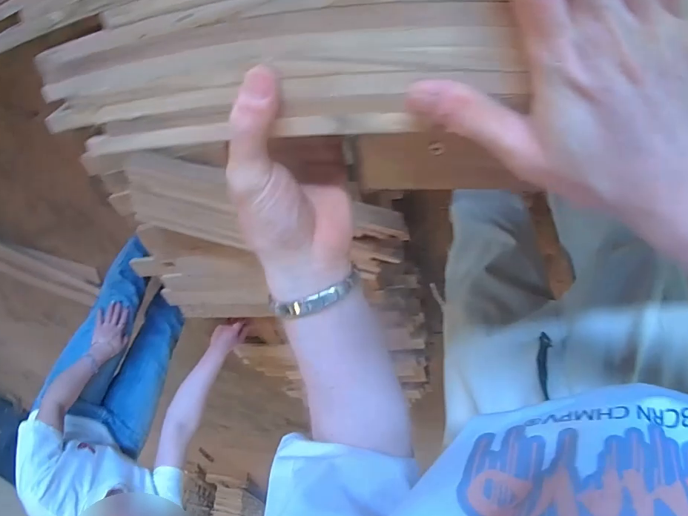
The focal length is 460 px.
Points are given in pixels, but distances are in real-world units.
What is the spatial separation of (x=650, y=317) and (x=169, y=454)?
0.963m

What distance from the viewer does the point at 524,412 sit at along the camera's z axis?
0.959 ft

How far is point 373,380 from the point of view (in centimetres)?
31.1

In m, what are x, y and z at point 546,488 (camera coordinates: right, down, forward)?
(0.109, 0.129, 0.212)

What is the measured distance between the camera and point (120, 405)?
1079mm

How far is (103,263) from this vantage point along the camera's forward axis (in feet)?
5.980

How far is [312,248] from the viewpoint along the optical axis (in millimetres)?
259

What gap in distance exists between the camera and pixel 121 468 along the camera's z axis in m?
0.805

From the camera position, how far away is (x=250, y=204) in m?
0.232

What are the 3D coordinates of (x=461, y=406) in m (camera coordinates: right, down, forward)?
(0.134, 0.173, 0.497)

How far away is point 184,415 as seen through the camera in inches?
36.92

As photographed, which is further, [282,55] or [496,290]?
[496,290]

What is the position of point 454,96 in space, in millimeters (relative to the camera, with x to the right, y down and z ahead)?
(46, -68, 180)

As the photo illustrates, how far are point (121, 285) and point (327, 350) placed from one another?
1.007 metres

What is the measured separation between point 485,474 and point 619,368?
238 millimetres

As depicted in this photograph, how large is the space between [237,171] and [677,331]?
44.7 centimetres

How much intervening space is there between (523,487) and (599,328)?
0.272m

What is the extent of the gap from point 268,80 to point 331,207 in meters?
0.089

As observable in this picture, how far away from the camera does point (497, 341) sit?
0.495 m
